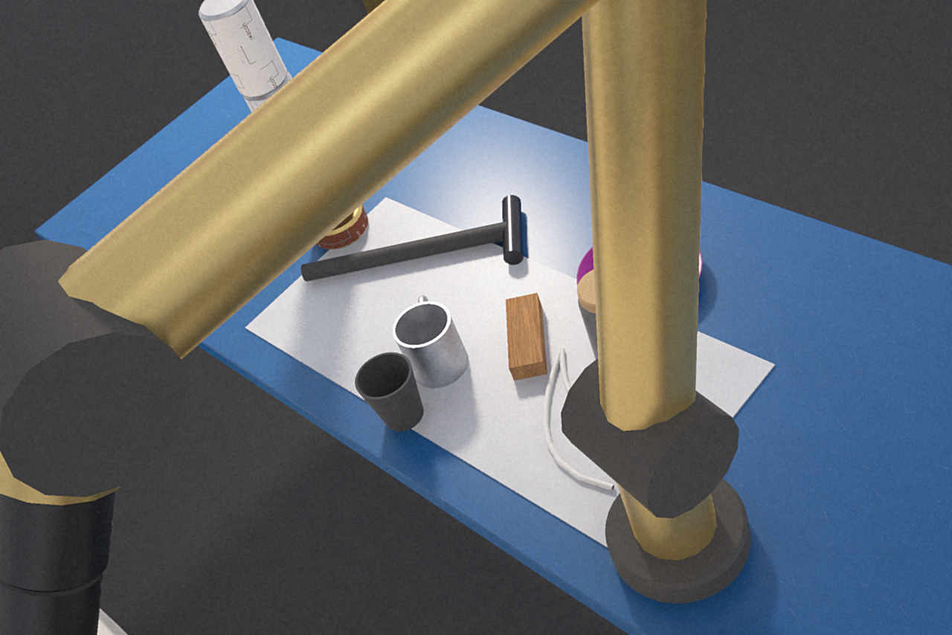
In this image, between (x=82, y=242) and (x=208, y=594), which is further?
(x=208, y=594)

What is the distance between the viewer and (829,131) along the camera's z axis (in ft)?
8.914

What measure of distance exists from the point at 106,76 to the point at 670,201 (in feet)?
11.610

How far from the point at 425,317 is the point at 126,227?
0.747m

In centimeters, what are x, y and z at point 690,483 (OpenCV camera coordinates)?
(18.5, 14.4, 96.6)

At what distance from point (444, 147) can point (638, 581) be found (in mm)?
819

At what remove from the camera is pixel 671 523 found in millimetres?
1030

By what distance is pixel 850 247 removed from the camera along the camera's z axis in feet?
4.361

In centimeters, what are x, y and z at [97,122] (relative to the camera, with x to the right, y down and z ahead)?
(-126.4, -65.3, 374.0)

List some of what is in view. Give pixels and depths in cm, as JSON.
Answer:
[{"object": "mug", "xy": [435, 355], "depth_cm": 131.8}, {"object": "hammer", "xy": [431, 246], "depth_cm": 150.5}]

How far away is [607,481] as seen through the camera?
1201 mm

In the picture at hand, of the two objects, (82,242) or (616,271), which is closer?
(616,271)

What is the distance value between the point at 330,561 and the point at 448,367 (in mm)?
1068

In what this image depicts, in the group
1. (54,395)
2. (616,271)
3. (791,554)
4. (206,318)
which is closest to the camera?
(54,395)

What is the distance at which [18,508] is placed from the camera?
2.130ft

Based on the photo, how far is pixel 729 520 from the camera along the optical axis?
3.572 feet

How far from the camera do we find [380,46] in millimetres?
637

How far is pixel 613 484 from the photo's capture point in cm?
119.6
